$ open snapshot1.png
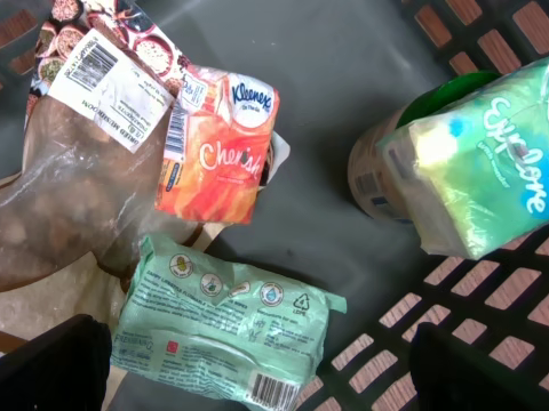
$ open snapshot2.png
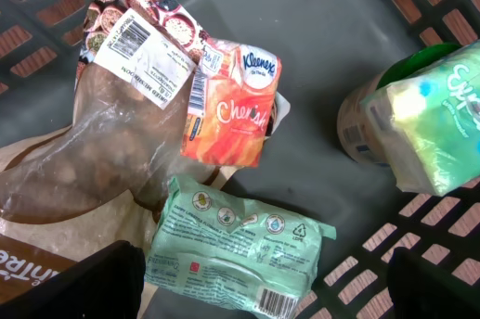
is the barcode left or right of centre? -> left
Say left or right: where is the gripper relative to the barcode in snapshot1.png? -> right
